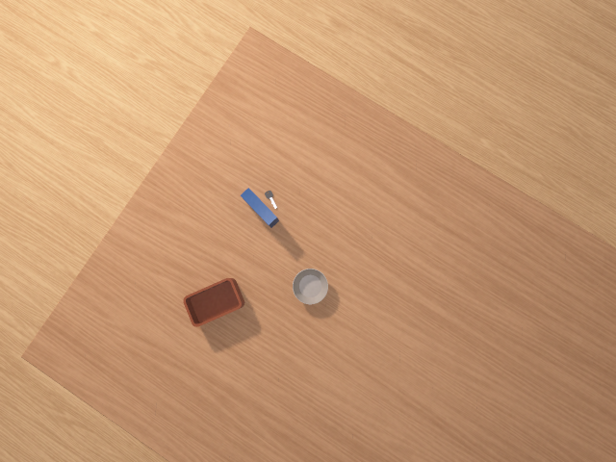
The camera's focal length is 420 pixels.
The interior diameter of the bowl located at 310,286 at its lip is 8.0cm.
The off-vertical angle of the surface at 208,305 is 90 deg.
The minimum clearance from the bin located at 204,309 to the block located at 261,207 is 14.9cm.
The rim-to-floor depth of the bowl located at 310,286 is 2.0cm.
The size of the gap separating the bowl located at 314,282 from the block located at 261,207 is 12.6cm.
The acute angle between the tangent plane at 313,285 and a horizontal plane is 0 deg.
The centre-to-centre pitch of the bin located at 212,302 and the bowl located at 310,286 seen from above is 22.5cm.
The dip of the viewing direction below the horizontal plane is 84 deg.
